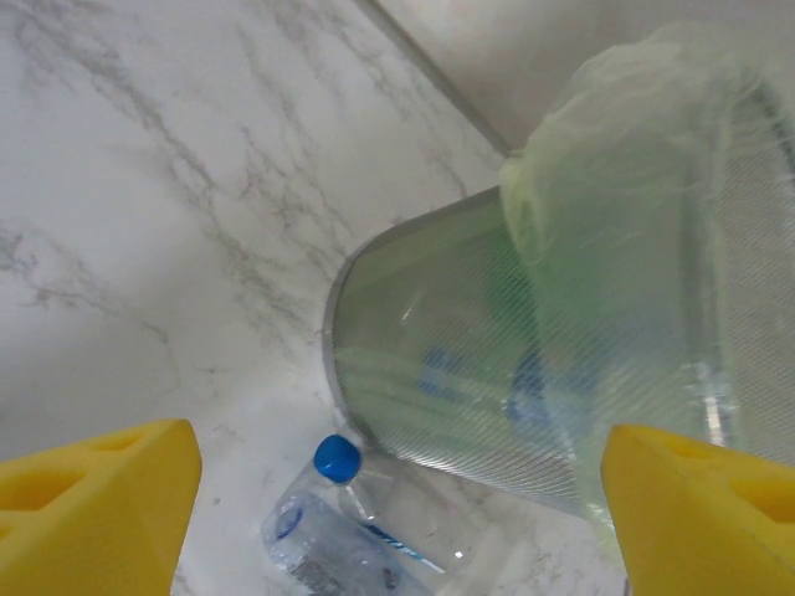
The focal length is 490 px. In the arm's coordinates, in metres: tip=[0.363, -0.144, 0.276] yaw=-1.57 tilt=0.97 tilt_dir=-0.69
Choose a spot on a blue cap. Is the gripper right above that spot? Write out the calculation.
Blue cap: at (338, 458)
Going straight down, the gripper lands at: (101, 398)
Error right in the picture ≈ 0.144 m
Error up in the picture ≈ -0.042 m
Picture right, in the arm's axes = (cos(yaw), sin(yaw)) = (cos(-1.57), sin(-1.57)) = (0.001, -1.000)
Picture up, in the arm's axes = (-sin(yaw), cos(yaw)) = (1.000, 0.001)
Move = error right · picture right + error up · picture up = 0.144 · (0.001, -1.000) + (-0.042) · (1.000, 0.001) = (-0.042, -0.144) m
Target = tip + move = (0.363, -0.144) + (-0.042, -0.144) = (0.321, -0.288) m
Distance to move = √((-0.042)² + (-0.144)²) = 0.150 m
Lined up (within 0.02 m)? 0.150 ≥ 0.02, so no
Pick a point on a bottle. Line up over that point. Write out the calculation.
Bottle: at (395, 505)
Going straight down, the gripper lands at: (101, 398)
Error right in the picture ≈ 0.188 m
Error up in the picture ≈ -0.078 m
Picture right, in the arm's axes = (cos(yaw), sin(yaw)) = (cos(-1.57), sin(-1.57)) = (0.001, -1.000)
Picture up, in the arm's axes = (-sin(yaw), cos(yaw)) = (1.000, 0.001)
Move = error right · picture right + error up · picture up = 0.188 · (0.001, -1.000) + (-0.078) · (1.000, 0.001) = (-0.078, -0.188) m
Target = tip + move = (0.363, -0.144) + (-0.078, -0.188) = (0.285, -0.332) m
Distance to move = √((-0.078)² + (-0.188)²) = 0.204 m
Lined up before the move (within 0.02 m)? 0.204 ≥ 0.02, so no
